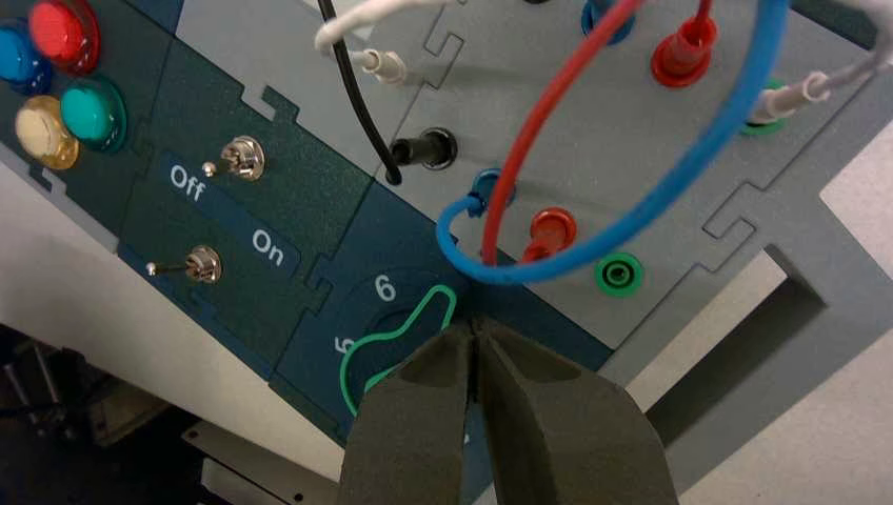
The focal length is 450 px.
[request] Judging from the image, how far is the knob near 243,157 from the green button near 87,118?
[reply] About 3.1 inches
[request] Estimate how far from the lens the green button near 87,118 is.
[reply] About 7.3 inches
[request] Please report the distance between the lens and the knob near 243,157.
[reply] About 6.6 inches
[request] check: width of the green button near 87,118 < 1.4 inches? Write 1 for yes and 0 for no.
[reply] 1
